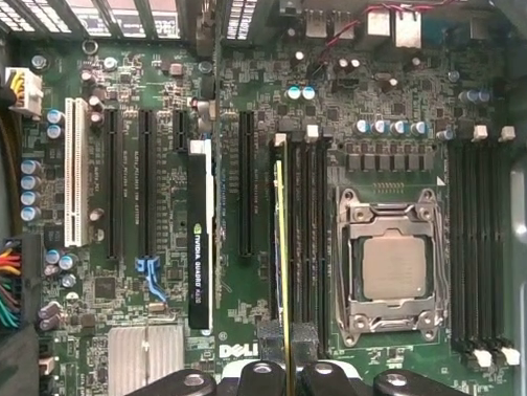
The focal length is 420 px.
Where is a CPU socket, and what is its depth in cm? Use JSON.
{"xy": [391, 271], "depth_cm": 26.8}
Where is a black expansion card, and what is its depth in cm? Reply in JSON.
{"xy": [200, 240], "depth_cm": 19.1}
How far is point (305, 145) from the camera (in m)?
0.264
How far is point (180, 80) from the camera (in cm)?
26.0
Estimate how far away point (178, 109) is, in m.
0.256
